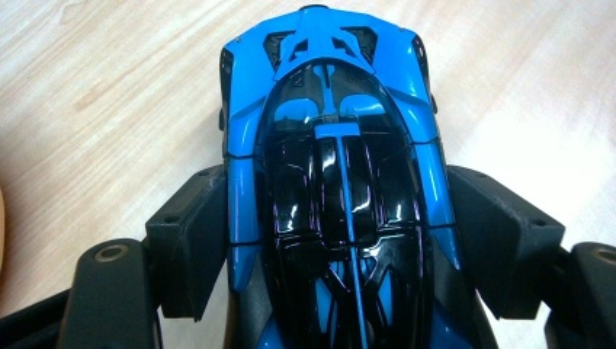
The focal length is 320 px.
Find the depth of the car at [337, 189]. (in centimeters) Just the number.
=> 7.5
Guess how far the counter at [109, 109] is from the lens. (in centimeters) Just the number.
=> 17.0
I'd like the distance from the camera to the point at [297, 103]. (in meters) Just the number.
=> 0.085
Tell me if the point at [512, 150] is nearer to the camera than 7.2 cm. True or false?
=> False.
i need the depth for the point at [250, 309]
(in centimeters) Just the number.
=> 7.2
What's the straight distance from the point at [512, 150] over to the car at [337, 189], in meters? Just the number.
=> 0.120
